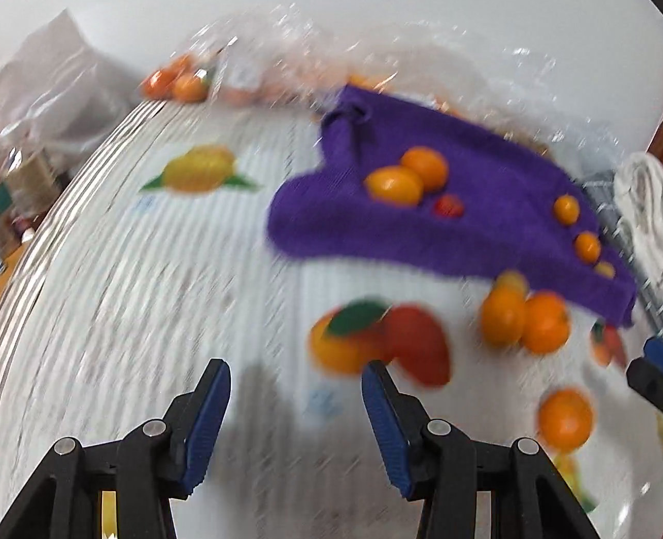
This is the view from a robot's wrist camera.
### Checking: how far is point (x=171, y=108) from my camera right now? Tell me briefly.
About 277 mm from the camera.

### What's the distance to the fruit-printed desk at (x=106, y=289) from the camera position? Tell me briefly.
I'd say 143 mm.

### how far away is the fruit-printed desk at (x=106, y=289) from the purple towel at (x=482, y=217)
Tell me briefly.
Estimated: 284 mm.

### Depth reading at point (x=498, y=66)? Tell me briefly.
Point (x=498, y=66) sits about 323 mm away.

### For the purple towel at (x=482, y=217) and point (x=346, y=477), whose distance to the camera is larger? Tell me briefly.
The purple towel at (x=482, y=217) is farther.

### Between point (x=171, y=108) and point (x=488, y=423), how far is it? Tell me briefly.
approx 387 mm

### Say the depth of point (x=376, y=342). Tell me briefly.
It's about 163 mm away.

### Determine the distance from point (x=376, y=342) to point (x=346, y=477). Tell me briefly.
I'd say 71 mm.

